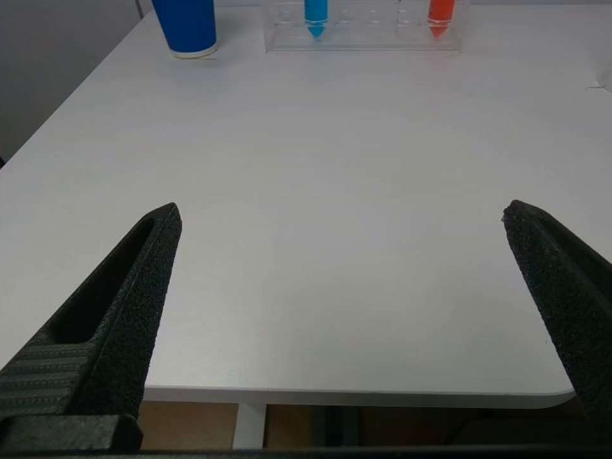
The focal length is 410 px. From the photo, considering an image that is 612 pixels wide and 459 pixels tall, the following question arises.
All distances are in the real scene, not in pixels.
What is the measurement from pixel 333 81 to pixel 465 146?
16.9cm

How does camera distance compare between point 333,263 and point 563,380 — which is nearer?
point 563,380

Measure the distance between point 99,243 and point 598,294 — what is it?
286 millimetres

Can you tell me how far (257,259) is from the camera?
10.54 inches

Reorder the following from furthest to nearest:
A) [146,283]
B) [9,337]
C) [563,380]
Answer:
[9,337] → [563,380] → [146,283]

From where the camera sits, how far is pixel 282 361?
0.22m

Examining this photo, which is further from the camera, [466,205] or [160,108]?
[160,108]

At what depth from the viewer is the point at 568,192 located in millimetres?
302

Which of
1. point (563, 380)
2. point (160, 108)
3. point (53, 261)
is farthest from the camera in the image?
point (160, 108)

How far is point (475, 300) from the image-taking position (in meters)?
0.24

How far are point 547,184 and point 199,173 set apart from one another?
27.3cm

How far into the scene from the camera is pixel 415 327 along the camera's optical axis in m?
0.23

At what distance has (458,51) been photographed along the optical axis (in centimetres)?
48.4

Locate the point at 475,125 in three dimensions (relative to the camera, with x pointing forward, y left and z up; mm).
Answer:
(370, -155, 95)

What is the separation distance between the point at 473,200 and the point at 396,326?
0.13 meters

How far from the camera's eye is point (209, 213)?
301 millimetres

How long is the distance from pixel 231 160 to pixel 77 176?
0.12 m

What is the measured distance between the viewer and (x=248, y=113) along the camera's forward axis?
0.40 metres

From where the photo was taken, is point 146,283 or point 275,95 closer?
point 146,283

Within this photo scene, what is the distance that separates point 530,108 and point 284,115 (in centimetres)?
23.6

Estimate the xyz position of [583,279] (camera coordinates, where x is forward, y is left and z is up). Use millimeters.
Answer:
(84, -58, -10)

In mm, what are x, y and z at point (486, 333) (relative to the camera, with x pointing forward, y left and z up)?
(224, -100, -57)

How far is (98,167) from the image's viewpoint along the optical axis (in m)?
0.35
